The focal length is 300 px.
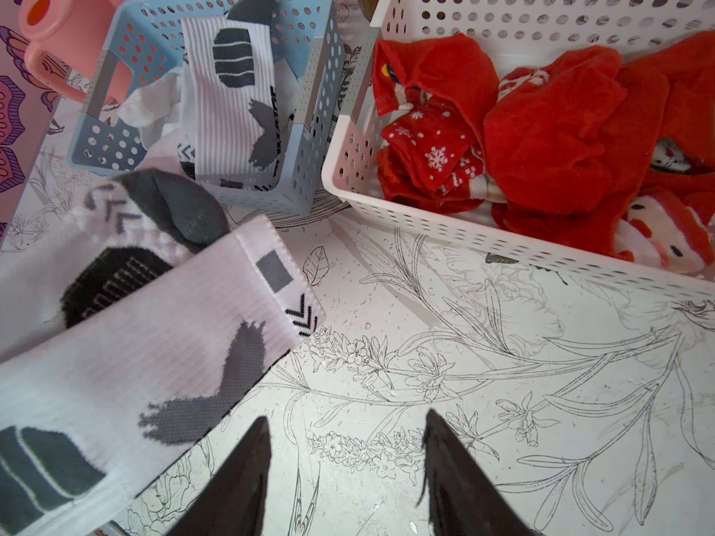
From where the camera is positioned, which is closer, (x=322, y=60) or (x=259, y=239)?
(x=259, y=239)

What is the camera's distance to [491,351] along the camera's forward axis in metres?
0.273

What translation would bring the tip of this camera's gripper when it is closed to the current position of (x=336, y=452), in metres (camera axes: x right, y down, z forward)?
(-0.018, 0.116, 0.196)

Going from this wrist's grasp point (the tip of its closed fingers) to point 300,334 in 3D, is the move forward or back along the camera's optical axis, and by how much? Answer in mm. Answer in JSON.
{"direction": "forward", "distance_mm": 64}

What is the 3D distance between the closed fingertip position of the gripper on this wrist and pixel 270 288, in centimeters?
8.0

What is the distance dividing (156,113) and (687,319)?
54.8 centimetres

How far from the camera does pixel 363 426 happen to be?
289mm

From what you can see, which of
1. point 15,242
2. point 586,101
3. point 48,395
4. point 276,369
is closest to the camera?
point 48,395

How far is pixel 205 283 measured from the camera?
0.455ft

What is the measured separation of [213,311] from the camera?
14.1 centimetres

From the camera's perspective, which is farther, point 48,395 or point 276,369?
point 276,369

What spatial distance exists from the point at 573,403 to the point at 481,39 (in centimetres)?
32.1

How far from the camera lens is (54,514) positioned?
12.1 centimetres

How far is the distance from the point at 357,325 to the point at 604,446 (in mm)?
215

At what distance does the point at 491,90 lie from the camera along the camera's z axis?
262 millimetres

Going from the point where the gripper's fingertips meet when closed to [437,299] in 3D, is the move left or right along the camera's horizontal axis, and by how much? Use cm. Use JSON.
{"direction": "right", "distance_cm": 7.8}

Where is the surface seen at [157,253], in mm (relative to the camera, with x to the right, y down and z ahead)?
(-101, -7, 148)

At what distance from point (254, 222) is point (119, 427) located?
0.100 metres

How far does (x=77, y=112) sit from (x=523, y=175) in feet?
2.144

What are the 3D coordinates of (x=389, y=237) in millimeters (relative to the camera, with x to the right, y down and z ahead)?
(32, -30, 311)

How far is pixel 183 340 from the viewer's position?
0.137 metres

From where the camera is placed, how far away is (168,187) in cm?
15.2

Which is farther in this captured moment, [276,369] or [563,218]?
[276,369]

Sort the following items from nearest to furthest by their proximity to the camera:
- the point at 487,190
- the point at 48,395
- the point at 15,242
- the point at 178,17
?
the point at 48,395
the point at 487,190
the point at 178,17
the point at 15,242

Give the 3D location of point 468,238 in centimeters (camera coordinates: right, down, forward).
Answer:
(9.1, -2.3, 25.4)

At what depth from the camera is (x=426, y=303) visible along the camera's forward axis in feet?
0.960

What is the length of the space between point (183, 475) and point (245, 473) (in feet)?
1.133
